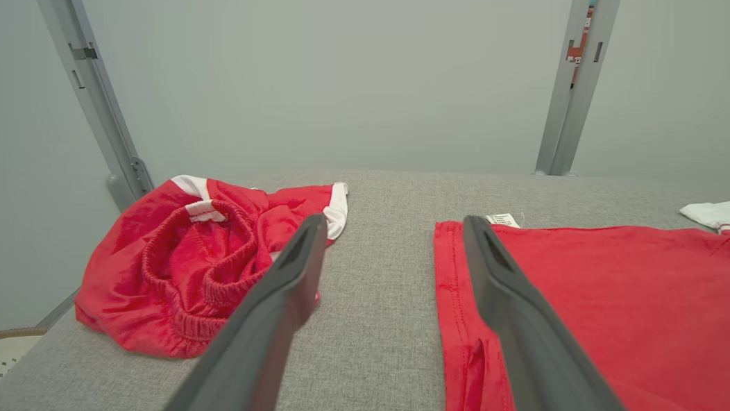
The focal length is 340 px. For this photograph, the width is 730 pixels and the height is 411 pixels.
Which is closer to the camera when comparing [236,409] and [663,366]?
[236,409]

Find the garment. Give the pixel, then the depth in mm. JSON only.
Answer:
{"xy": [629, 329], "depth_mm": 214}

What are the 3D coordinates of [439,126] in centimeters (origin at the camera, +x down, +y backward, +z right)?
(-16.9, -71.5, 15.9)

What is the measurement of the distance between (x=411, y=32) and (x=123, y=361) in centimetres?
64.2

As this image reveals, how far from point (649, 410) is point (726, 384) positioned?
5.8 cm

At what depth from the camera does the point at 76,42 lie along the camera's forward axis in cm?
66.0

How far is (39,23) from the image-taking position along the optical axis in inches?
22.78

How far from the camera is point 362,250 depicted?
0.997ft

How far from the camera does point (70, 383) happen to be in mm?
218

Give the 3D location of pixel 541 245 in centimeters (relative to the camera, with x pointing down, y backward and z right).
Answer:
(3.5, -28.9, 15.4)

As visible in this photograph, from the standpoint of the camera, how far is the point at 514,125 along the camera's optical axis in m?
0.691

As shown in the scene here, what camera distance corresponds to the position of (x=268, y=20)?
2.171 ft

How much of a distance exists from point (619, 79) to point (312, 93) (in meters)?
0.602

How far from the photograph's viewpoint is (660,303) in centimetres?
22.8

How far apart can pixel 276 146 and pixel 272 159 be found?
35mm

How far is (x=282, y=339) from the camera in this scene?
2.91 inches

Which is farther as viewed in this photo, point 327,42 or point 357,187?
point 327,42

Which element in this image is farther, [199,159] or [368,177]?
[199,159]
